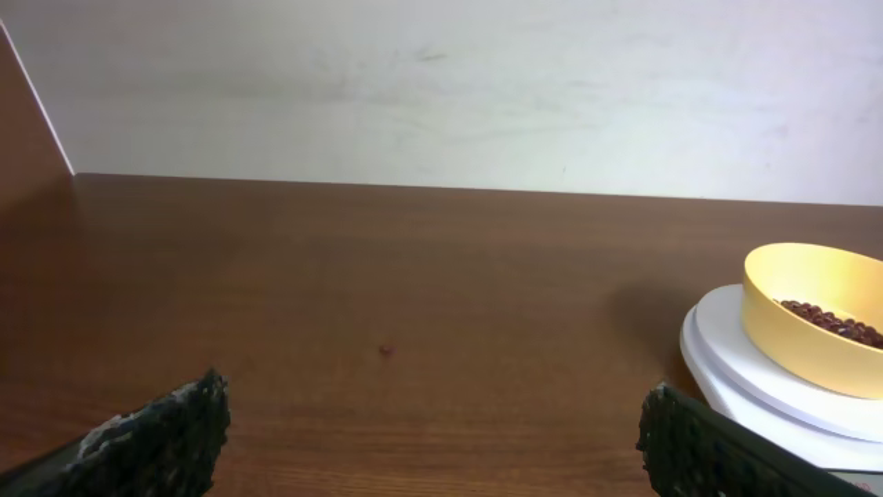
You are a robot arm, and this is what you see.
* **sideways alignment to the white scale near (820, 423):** 22 cm right
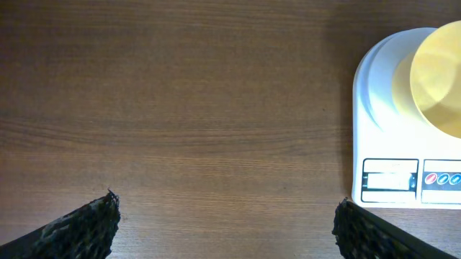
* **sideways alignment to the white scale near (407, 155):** 22 cm right
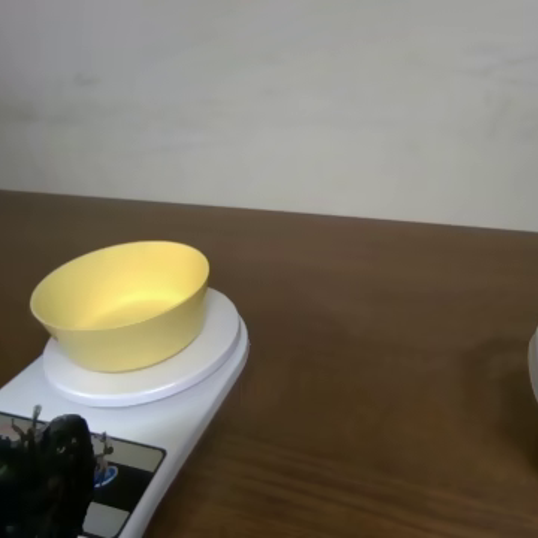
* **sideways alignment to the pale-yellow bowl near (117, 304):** 17 cm left
